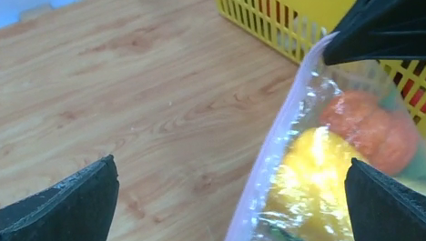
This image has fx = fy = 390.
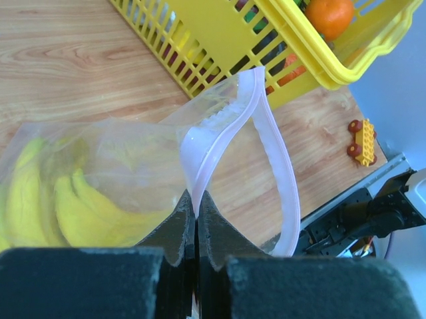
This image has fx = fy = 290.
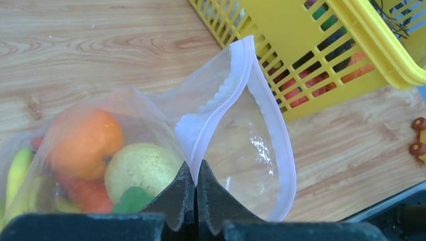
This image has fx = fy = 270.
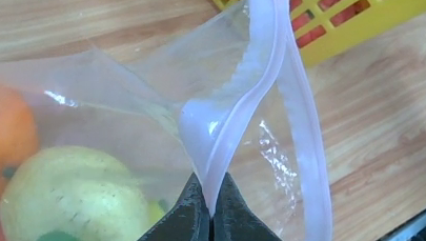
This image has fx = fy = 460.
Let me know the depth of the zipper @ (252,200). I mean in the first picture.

24.3 cm.

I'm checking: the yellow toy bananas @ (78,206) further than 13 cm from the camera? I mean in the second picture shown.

Yes.

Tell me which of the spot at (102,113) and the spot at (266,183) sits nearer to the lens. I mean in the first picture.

The spot at (266,183).

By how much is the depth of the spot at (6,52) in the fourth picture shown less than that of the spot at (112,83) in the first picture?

23.7 cm.

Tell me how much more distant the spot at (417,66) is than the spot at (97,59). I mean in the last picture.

15.6 cm.

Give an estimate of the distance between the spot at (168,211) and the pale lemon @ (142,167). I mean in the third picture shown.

15.3 cm.

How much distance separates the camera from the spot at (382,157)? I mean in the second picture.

69.0 cm.

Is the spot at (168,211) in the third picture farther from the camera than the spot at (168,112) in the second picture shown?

No.

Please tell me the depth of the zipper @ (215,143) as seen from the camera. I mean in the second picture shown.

13.6 cm.

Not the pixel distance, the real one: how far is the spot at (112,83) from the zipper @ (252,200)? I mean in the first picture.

40.9 cm.

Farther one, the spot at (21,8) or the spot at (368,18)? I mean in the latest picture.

The spot at (21,8).

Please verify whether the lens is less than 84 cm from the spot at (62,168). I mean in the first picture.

Yes.

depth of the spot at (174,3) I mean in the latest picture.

43.3 cm.

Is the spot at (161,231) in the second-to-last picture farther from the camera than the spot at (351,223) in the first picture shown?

No.

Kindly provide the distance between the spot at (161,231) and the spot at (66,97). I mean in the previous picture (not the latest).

38.8 cm.

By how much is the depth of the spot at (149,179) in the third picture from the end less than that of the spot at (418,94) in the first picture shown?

6.5 cm.

